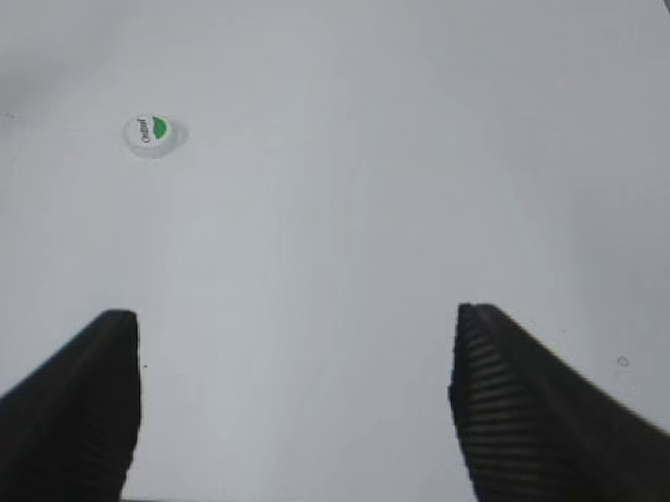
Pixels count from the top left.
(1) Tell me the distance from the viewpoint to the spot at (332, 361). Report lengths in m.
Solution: Around 0.374 meters.
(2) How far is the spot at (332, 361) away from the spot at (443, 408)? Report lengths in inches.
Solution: Looks like 2.5 inches.
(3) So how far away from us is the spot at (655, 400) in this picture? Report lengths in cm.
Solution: Somewhere near 37.5 centimeters.
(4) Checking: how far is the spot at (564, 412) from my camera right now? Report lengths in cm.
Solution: That's 8.5 centimeters.
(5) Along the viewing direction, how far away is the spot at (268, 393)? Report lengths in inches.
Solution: Approximately 14.2 inches.
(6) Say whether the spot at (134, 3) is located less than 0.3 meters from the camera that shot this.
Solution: No.
